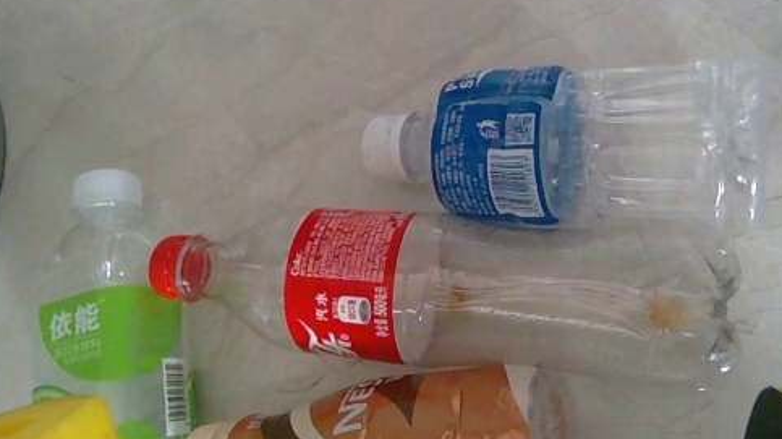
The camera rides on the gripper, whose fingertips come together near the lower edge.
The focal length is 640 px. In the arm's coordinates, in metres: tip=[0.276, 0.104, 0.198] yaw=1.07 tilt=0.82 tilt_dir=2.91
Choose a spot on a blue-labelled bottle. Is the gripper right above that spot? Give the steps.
Blue-labelled bottle: pixel (538, 146)
Where the gripper would land: (540, 411)
Error right in the picture ≈ 0.006 m
Error up in the picture ≈ 0.090 m
Picture right, in the arm's axes = (cos(yaw), sin(yaw)) = (cos(1.07), sin(1.07)) = (0.480, 0.877)
Picture up, in the arm's axes = (-sin(yaw), cos(yaw)) = (-0.877, 0.480)
Move = error right × picture right + error up × picture up = 0.006 × (0.480, 0.877) + 0.090 × (-0.877, 0.480) = (-0.076, 0.048) m
Target = tip + move = (0.276, 0.104) + (-0.076, 0.048) = (0.200, 0.152) m
Length of the move = √((-0.076)² + 0.048²) = 0.090 m
Lined up (within 0.02 m)? 0.090 ≥ 0.02, so no
